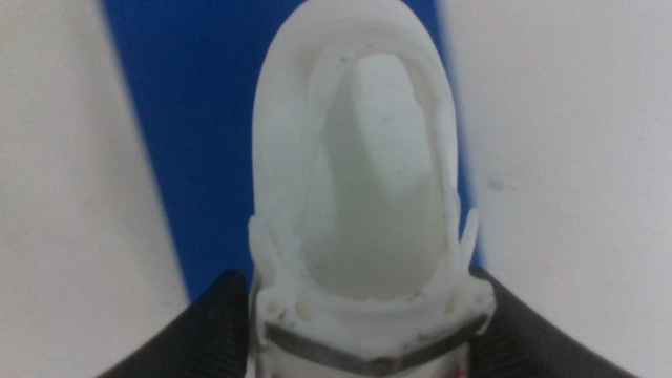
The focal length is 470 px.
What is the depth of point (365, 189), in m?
0.131
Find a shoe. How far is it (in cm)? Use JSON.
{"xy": [372, 306], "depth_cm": 11.6}
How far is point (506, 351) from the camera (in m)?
0.089
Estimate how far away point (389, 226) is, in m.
0.131
